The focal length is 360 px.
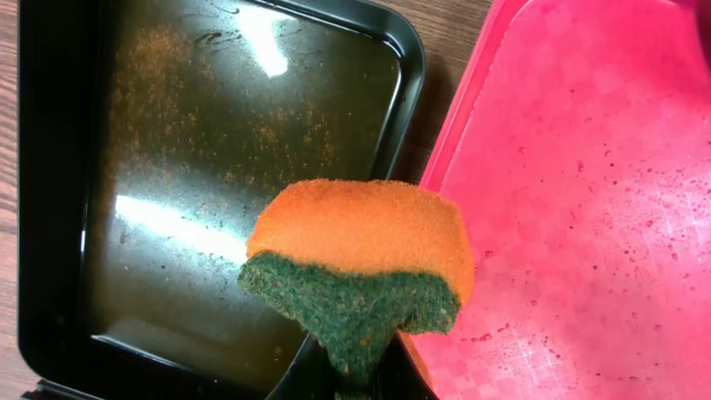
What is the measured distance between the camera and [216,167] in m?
0.22

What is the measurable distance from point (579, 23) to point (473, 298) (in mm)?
159

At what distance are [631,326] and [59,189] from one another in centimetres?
35.8

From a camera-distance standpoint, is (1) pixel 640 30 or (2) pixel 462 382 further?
(2) pixel 462 382

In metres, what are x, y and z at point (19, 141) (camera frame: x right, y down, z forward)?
(-0.177, -0.031, 0.188)

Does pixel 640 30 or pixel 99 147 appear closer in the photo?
pixel 640 30

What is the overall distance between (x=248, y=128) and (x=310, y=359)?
168mm

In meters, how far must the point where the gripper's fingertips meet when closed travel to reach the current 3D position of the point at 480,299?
0.15

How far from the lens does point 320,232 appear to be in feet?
0.23

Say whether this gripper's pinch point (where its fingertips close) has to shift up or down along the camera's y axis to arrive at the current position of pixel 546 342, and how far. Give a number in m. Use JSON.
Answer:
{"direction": "down", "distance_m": 0.056}

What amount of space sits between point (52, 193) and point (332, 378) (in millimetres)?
235

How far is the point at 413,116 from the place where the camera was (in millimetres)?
197

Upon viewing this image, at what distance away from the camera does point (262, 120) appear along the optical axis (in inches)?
8.14

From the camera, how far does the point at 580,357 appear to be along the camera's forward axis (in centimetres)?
22.7

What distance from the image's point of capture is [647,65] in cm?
17.8

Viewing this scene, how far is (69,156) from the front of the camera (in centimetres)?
21.5

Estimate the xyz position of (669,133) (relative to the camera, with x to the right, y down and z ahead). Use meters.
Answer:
(0.162, -0.035, 0.185)

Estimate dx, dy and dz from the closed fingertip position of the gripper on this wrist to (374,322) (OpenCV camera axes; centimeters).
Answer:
(0.4, -1.2, -3.0)

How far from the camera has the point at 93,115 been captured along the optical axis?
218 mm

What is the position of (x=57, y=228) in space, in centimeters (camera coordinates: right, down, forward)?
(-18.8, 1.8, 22.5)

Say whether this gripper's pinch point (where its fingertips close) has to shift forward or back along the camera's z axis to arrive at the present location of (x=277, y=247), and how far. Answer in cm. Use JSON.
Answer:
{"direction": "back", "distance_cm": 2.5}

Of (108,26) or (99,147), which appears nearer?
(108,26)

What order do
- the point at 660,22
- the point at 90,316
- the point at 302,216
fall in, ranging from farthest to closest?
1. the point at 90,316
2. the point at 660,22
3. the point at 302,216

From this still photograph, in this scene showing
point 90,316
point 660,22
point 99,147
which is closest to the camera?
point 660,22

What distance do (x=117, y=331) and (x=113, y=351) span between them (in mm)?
15

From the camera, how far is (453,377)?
24.2 cm

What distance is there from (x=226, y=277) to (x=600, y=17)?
0.26 meters
